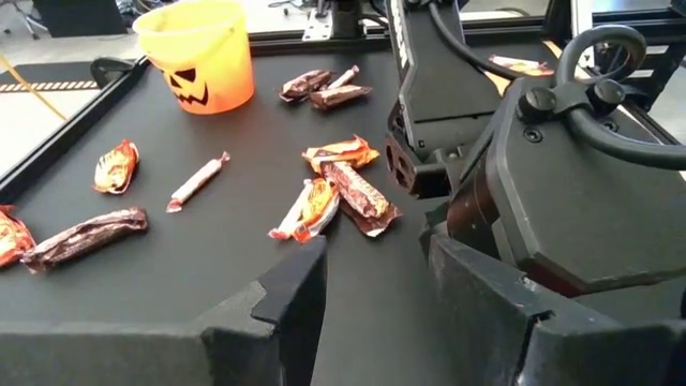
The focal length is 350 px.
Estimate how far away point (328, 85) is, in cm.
52.7
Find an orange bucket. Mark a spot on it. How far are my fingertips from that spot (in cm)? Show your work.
Where the fingertips would meet: at (377, 256), depth ≈ 11.0 cm
Orange bucket: at (197, 54), depth ≈ 42.5 cm
Forward = object depth − fingertip depth = 42.5 − 11.0 = 31.5 cm
Right of the fingertips ≈ -19.2 cm
Down from the fingertips ≈ -19.4 cm
Distance = √(forward² + right² + down²) = √(31.5² + (-19.2)² + (-19.4)²) = 41.7 cm
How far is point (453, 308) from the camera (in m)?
0.087
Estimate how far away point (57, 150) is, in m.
0.437
